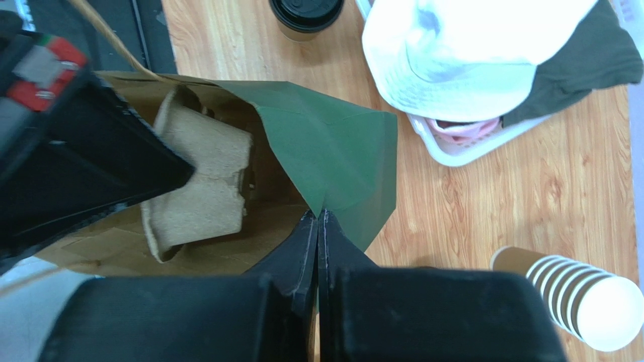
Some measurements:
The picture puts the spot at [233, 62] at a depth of 44.6 cm.
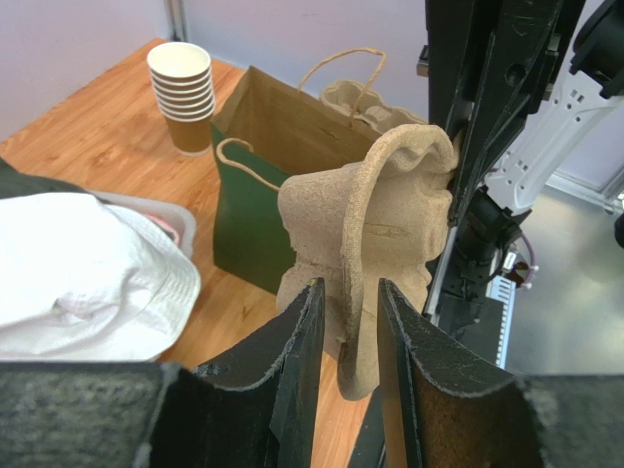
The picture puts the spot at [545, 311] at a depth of 64.7 cm.
